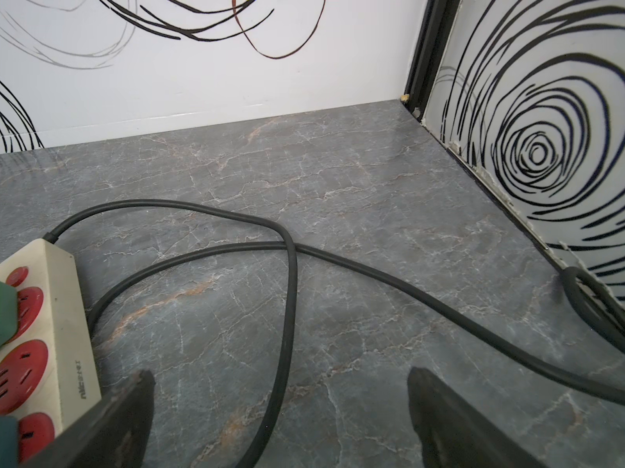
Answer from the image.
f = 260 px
The gripper needs to line up with the beige power strip seen at column 48, row 324; what side-to-side move does that take?
[A] 5.9in left
[B] 5.9in right
A
What's the forward offset of the beige power strip seen at column 48, row 324 from the fingertips along the tool axis?
[A] 2.4in
[B] 10.9in
[C] 5.1in
[D] 23.4in
A
